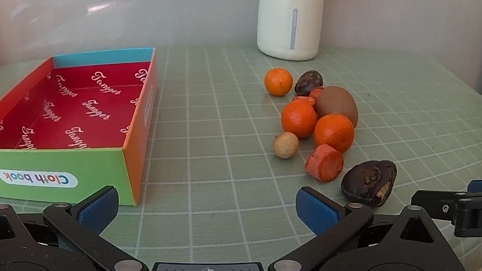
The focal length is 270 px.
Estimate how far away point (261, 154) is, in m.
0.263
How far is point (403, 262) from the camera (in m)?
0.051
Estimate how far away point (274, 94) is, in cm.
36.5
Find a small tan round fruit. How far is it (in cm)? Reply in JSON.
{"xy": [285, 143], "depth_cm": 24.3}
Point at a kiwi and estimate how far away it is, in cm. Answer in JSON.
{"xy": [334, 99], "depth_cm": 27.6}
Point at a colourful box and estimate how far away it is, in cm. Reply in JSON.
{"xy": [68, 133], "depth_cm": 28.4}
